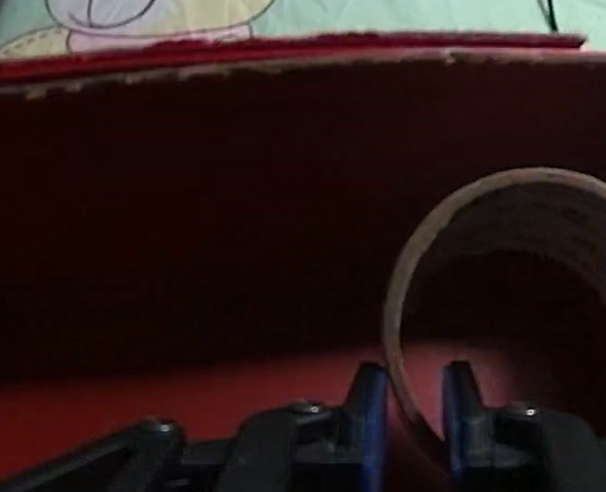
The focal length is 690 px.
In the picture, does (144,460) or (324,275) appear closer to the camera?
(144,460)

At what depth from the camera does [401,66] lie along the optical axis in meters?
0.19

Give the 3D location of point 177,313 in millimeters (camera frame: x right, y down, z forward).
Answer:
(-52, 28, 281)

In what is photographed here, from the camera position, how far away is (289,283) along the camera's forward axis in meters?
0.29

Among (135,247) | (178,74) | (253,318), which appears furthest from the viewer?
(253,318)

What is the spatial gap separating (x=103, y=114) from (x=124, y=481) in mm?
132

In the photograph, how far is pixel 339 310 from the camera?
0.29 metres

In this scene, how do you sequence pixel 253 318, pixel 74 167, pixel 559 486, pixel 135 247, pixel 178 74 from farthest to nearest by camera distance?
1. pixel 253 318
2. pixel 135 247
3. pixel 74 167
4. pixel 178 74
5. pixel 559 486

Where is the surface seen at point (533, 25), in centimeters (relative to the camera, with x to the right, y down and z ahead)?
(13.9, -13.7, 39.1)

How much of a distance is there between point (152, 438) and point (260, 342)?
182 millimetres

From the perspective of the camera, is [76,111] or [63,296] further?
[63,296]

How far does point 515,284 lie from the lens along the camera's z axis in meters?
0.29

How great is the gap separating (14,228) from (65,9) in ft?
0.65

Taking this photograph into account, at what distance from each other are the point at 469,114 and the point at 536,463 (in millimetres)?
147

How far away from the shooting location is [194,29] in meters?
0.37

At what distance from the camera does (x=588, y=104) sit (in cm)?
21.8

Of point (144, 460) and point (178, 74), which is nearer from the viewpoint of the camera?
point (144, 460)

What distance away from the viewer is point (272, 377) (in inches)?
10.66

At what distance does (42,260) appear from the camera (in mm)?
248

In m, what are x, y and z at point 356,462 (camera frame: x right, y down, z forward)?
(0.007, 0.033, 0.101)

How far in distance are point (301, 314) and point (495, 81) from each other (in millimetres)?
129

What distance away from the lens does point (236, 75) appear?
7.33 inches

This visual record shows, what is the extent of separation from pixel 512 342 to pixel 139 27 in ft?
0.85
